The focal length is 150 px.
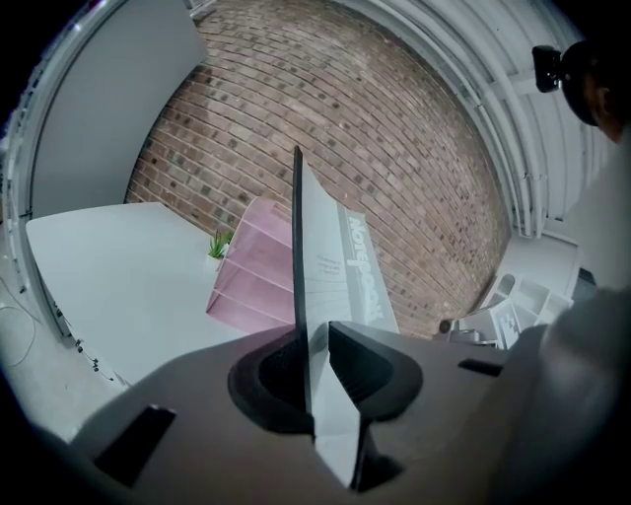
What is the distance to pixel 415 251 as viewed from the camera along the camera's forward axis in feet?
2.701

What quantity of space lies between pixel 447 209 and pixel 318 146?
2.951ft

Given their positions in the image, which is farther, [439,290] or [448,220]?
[439,290]

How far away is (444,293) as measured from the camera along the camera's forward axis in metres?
1.031

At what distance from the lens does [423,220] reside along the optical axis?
0.772 m

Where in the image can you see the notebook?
(314, 259)

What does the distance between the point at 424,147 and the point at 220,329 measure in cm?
118.0

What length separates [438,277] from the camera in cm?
94.9

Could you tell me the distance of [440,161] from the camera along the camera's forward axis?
0.679 metres

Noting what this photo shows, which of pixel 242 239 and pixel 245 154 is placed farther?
pixel 245 154

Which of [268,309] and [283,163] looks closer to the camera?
[268,309]

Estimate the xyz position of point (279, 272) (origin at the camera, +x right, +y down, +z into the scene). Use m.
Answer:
(-0.077, 0.046, 0.292)

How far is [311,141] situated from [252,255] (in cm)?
56.5

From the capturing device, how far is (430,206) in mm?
754

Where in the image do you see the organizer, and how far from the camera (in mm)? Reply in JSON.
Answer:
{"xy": [251, 279], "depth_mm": 280}

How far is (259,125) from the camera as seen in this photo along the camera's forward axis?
0.496 m

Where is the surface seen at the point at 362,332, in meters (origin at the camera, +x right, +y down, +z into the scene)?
(0.028, 0.052, 0.084)

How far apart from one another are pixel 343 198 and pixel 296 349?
661 millimetres

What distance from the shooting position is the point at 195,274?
352 millimetres
